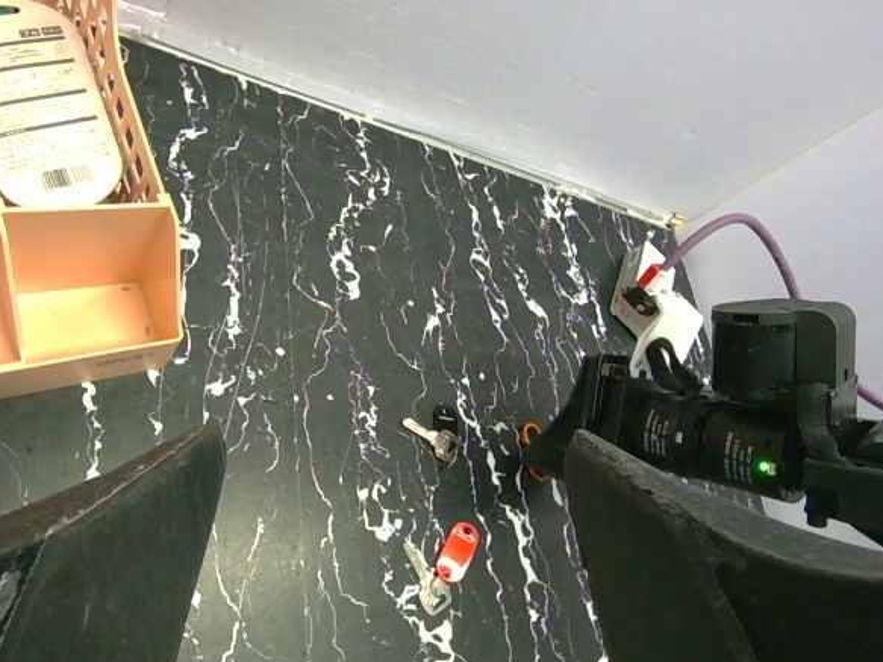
Taken left-right from the claw, the carded pack at (38, 99) is located 9 inches to the left.
Taken left-right from the claw, the white box at (658, 293) is located 8 inches to the right.
Along the tool axis, the carded pack at (38, 99) sits beyond the tool tip by 11 inches.
